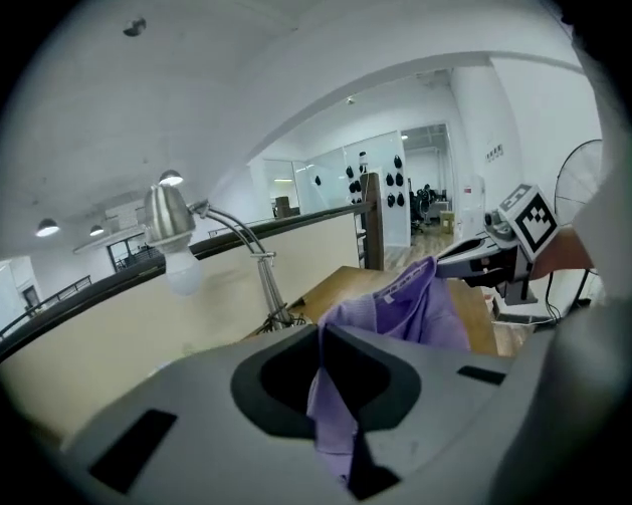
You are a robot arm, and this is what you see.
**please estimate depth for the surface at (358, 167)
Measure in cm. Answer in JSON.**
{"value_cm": 301.5}

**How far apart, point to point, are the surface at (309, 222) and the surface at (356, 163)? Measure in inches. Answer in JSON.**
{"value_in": 125.8}

